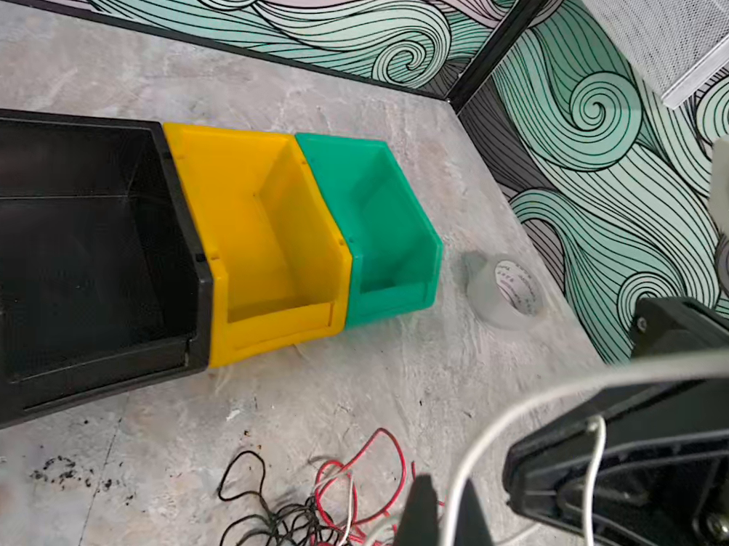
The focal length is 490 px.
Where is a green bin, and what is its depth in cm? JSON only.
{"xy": [379, 215], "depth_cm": 57.1}
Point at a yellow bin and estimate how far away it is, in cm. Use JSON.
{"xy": [267, 230], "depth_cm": 49.3}
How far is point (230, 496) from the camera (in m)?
0.34
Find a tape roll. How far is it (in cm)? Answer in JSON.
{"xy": [505, 290], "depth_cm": 61.9}
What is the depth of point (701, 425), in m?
0.14
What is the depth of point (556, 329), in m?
0.70
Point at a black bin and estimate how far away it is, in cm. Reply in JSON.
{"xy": [93, 279], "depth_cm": 36.9}
